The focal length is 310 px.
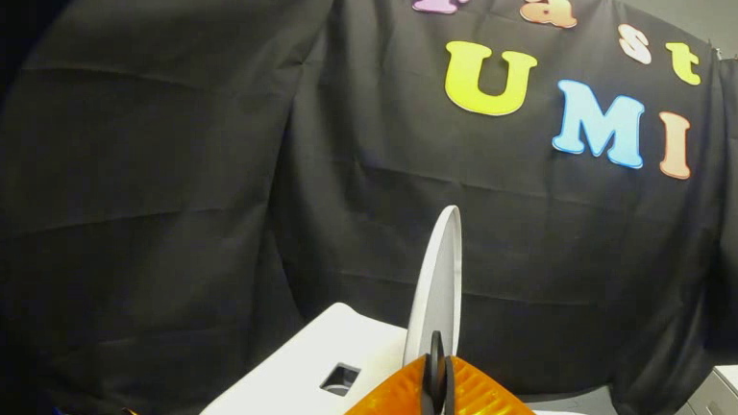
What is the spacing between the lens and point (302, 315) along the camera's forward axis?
112.1cm

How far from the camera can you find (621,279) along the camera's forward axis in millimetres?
860

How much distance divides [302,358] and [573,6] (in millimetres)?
1676

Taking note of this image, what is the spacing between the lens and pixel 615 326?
2.859 feet

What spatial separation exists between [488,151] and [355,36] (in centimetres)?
72.7

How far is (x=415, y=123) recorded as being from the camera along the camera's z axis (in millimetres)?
1037

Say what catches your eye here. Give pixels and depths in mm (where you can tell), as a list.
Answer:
- white toilet lid (439, 278)
- white tank (292, 402): 262 mm

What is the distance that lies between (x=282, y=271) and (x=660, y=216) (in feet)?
4.762

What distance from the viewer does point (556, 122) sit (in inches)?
36.45

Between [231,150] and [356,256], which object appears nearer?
[231,150]

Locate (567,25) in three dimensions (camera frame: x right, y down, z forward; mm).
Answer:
(755, -925, 921)

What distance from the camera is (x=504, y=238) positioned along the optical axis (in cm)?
95.9

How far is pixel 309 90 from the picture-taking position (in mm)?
1092

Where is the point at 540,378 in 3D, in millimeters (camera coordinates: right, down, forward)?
(648, 800, 948)

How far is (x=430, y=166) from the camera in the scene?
1.024 meters

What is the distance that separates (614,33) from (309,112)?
52.88 inches
